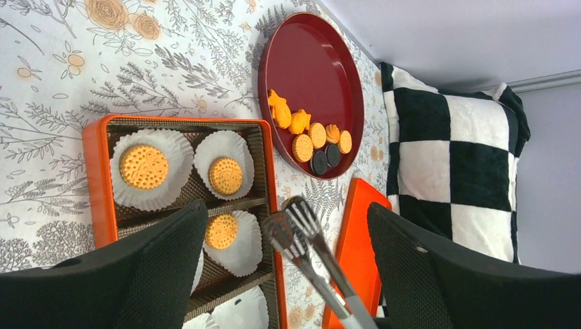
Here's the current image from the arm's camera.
Moving straight along its axis, the tool tip reaches the level of the dark red plate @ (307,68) after forty-one centimetres.
To grasp the dark red plate, the jaws have to slide right.
The off-center distance of the orange cookie @ (144,168) from the gripper centerline is fifteen centimetres to the left.
The orange cookie @ (144,168) sits thirty-one centimetres from the camera.
